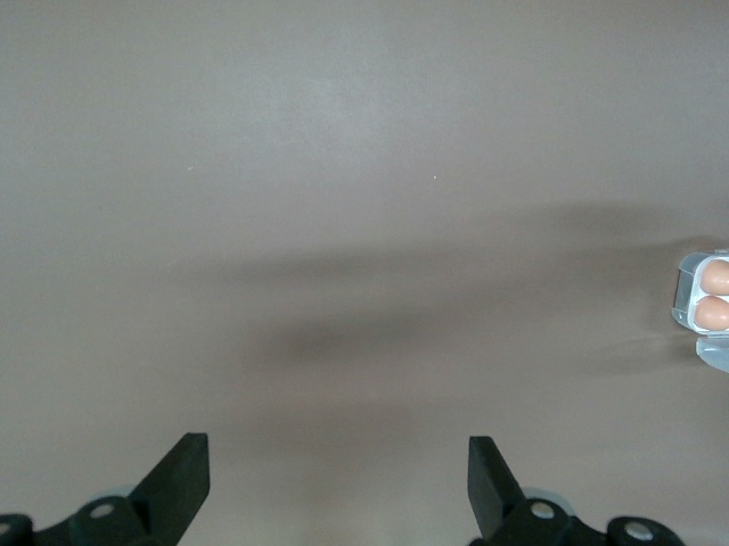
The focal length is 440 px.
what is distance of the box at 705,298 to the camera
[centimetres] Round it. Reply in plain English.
Along the camera's viewing axis, the box at 705,298 is 53 cm out.
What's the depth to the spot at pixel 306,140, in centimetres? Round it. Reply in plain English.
The depth at the spot at pixel 306,140 is 49 cm.
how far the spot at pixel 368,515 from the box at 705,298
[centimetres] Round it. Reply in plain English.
The box at 705,298 lies at a distance from the spot at pixel 368,515 of about 52 cm.
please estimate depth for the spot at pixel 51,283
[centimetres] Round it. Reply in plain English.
The camera is separated from the spot at pixel 51,283 by 51 cm.
